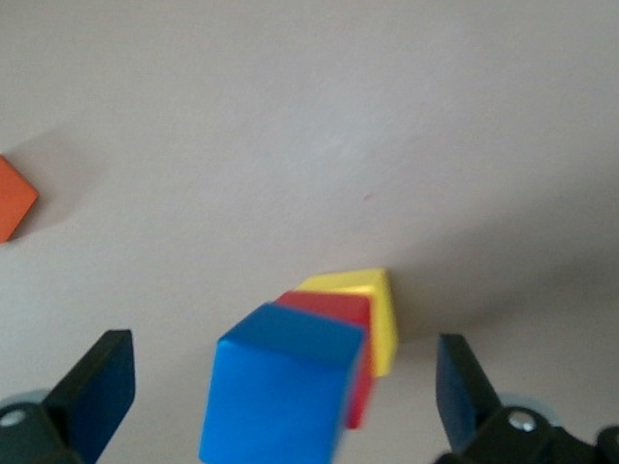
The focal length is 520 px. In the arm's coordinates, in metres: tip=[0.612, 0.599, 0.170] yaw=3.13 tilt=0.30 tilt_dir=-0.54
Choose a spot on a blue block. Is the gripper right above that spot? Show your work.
Blue block: pixel (279, 403)
Going straight down, the gripper lands at: (297, 340)
Error right in the picture ≈ -0.004 m
Error up in the picture ≈ -0.018 m
Picture right, in the arm's axes = (cos(yaw), sin(yaw)) = (cos(3.13), sin(3.13)) = (-1.000, 0.012)
Picture up, in the arm's axes = (-sin(yaw), cos(yaw)) = (-0.012, -1.000)
Move = error right · picture right + error up · picture up = -0.004 · (-1.000, 0.012) + (-0.018) · (-0.012, -1.000) = (0.004, 0.018) m
Goal = tip + move = (0.612, 0.599) + (0.004, 0.018) = (0.616, 0.617) m
Length of the move = √(0.004² + 0.018²) = 0.018 m
Lined up (within 0.02 m)? 0.018 < 0.02, so yes
